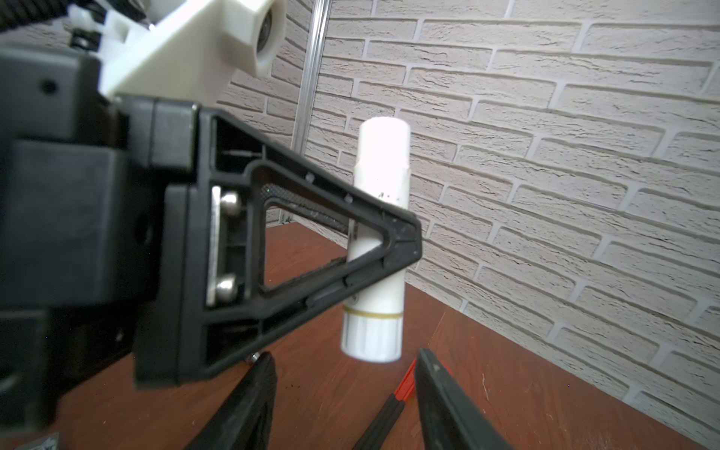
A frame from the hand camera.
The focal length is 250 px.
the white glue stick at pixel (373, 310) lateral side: Right
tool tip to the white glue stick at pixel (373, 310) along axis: 0.8 centimeters
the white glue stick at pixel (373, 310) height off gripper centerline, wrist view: 1.7 centimeters up
